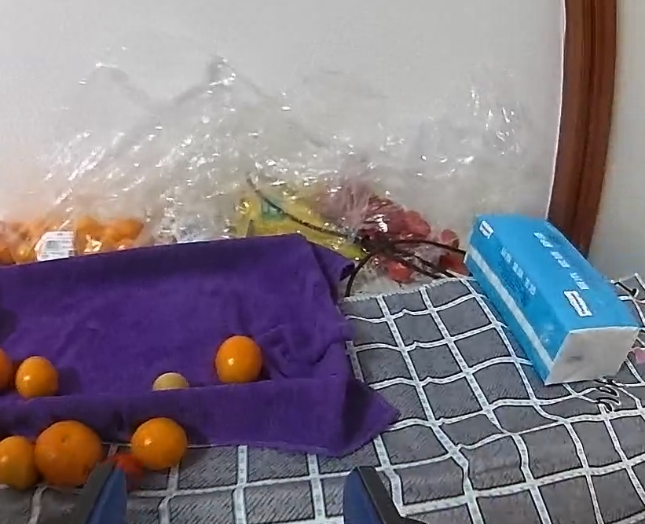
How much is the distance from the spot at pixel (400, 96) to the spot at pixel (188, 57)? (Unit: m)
0.251 m
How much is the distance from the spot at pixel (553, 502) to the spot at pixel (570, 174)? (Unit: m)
0.504 m
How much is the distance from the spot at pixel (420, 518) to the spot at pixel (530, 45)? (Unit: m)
0.582 m
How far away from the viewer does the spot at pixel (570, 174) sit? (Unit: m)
0.608 m
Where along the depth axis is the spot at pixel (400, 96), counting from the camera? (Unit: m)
0.567 m
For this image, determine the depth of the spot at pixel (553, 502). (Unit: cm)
23.0 cm
